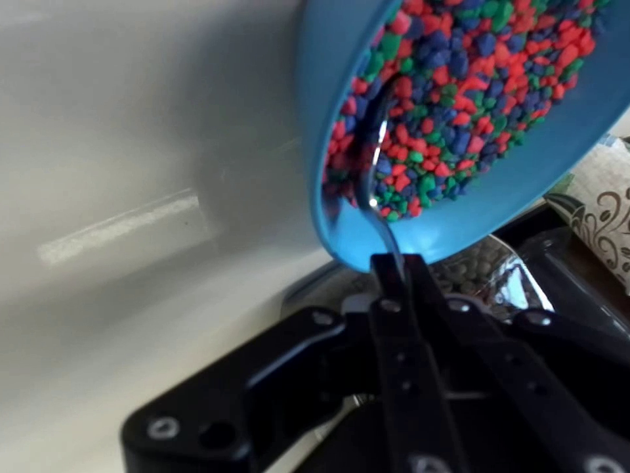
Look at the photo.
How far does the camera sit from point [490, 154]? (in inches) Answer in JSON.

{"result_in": 9.4}

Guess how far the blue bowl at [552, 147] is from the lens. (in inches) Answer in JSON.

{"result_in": 9.6}

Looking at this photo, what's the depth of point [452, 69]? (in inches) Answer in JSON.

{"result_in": 7.3}

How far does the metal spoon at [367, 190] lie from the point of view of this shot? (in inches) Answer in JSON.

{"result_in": 7.2}

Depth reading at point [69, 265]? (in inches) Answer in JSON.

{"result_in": 8.1}

